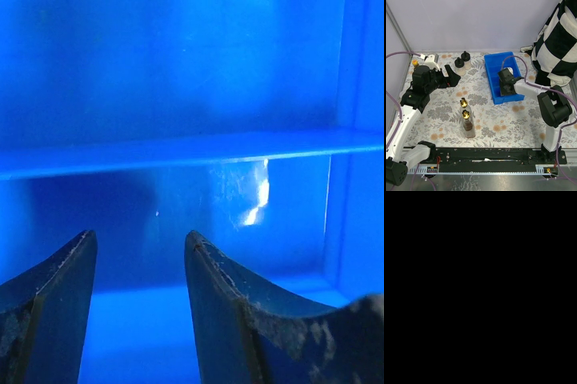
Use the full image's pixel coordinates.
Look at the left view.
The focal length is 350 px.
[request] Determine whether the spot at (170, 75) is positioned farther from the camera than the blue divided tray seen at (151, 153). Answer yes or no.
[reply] yes
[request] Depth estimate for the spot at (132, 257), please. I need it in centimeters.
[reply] 16.5 centimeters
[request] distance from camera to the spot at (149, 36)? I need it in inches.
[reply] 6.1 inches
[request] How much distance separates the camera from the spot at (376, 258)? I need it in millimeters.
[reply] 167 millimeters
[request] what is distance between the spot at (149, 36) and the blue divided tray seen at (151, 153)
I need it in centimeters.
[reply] 5.8 centimeters
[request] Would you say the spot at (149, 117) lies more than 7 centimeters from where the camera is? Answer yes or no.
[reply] yes
